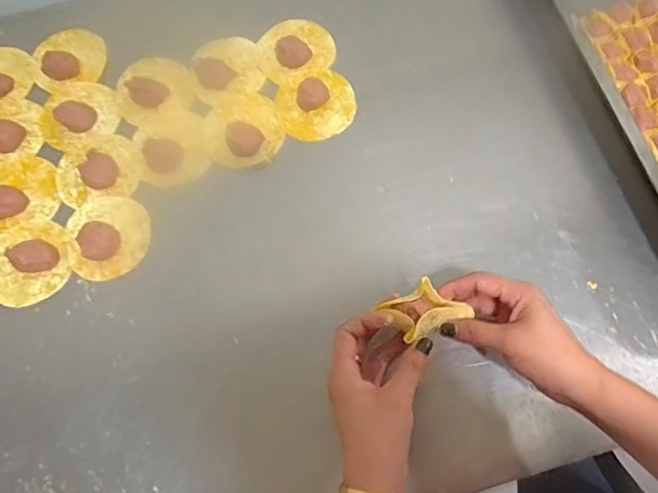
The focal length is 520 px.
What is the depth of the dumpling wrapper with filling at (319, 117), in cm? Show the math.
Opposite edges: (279, 121), (355, 93)
Real span ≈ 8.2 cm
Span in the image = √((355 − 279)² + (121 − 93)²) = 81 px
Distance = focal length × real span ÷ span in the image = 520 × 8.2 ÷ 81 = 52.6 cm
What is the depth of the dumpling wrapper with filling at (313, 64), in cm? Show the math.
Opposite edges: (259, 65), (332, 38)
Real span ≈ 8.5 cm
Span in the image = √((332 − 259)² + (65 − 38)²) = 78 px
Distance = focal length × real span ÷ span in the image = 520 × 8.5 ÷ 78 = 56.7 cm
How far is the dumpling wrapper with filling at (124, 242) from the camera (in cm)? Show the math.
Opposite edges: (108, 195), (108, 280)
Real span ≈ 8.1 cm
Span in the image = 280 − 195 = 85 px
Distance = focal length × real span ÷ span in the image = 520 × 8.1 ÷ 85 = 49.6 cm
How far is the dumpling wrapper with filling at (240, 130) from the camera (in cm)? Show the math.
Opposite edges: (206, 133), (285, 133)
Real span ≈ 8.0 cm
Span in the image = 285 − 206 = 79 px
Distance = focal length × real span ÷ span in the image = 520 × 8.0 ÷ 79 = 52.7 cm
